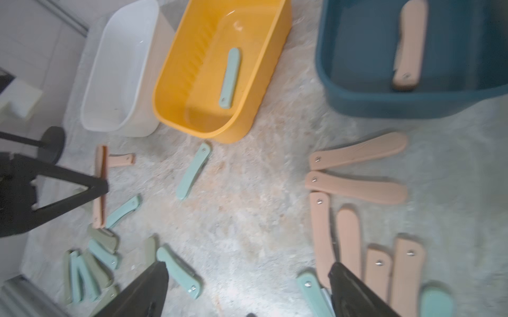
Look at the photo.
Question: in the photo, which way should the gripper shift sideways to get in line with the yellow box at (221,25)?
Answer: Left

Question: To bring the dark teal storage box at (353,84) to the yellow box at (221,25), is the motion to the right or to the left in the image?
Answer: Left

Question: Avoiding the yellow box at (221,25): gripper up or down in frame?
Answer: Down

